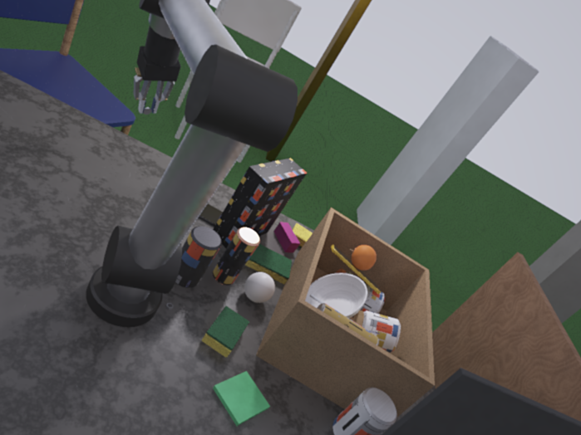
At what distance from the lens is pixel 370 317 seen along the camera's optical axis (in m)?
1.04

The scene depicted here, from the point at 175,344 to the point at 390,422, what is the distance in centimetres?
40.9

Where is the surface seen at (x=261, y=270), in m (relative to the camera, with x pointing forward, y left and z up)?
(1.155, 0.069, -0.127)

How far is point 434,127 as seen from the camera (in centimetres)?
266.4

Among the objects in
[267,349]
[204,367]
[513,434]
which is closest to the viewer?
[513,434]

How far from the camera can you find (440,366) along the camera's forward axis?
1.53 m

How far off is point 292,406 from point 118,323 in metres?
0.36

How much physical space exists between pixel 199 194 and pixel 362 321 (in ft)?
1.73

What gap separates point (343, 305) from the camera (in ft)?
3.57

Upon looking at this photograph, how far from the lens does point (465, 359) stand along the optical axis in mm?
1441

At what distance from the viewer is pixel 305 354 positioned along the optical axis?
928 mm

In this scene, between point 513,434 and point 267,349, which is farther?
point 267,349

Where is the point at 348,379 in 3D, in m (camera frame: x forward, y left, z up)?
(0.932, -0.113, -0.315)

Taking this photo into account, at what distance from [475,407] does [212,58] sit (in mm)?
478

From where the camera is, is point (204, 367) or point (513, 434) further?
point (204, 367)

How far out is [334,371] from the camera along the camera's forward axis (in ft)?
3.05

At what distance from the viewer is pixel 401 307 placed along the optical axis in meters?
1.23

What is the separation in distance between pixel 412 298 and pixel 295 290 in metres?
0.37

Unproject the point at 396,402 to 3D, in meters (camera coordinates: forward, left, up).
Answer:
(0.931, -0.206, -0.358)

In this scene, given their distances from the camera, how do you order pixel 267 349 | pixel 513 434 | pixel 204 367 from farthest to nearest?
1. pixel 267 349
2. pixel 204 367
3. pixel 513 434

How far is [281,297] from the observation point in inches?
43.35

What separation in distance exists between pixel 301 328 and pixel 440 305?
2.10 meters
